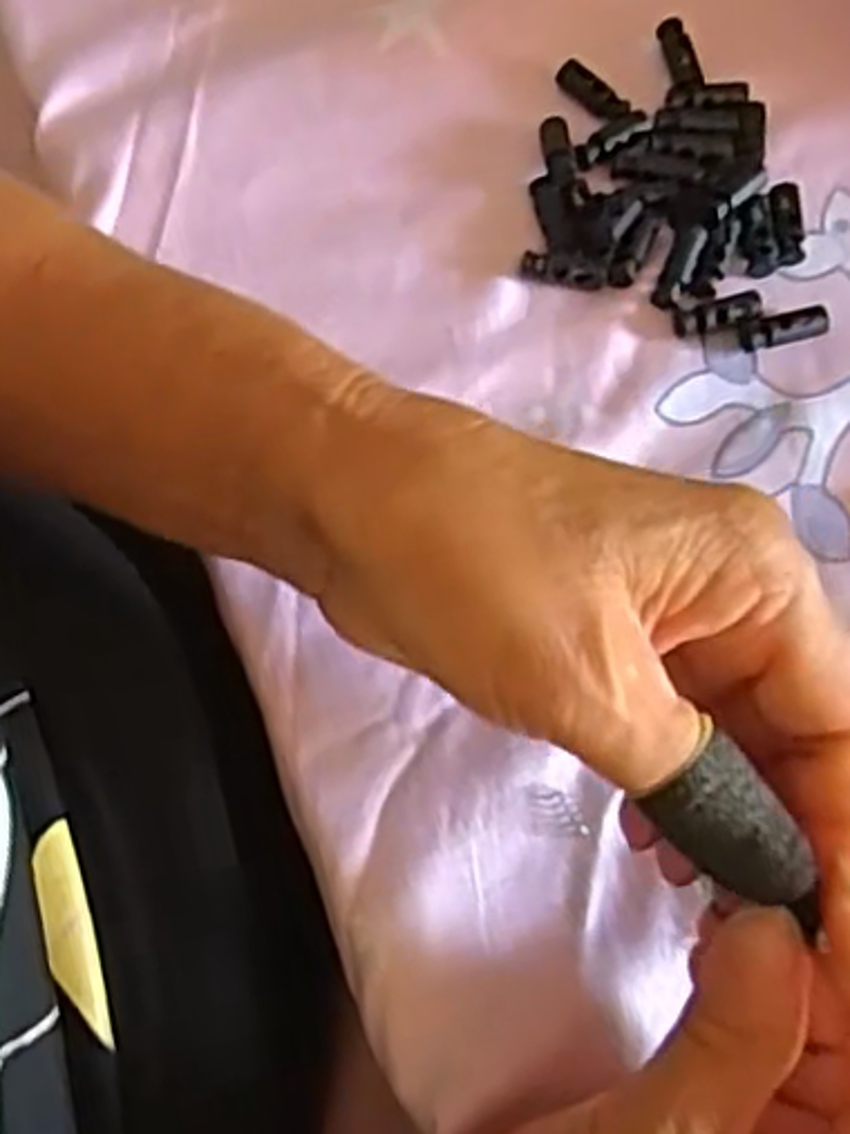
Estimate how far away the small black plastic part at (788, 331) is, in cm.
36.6
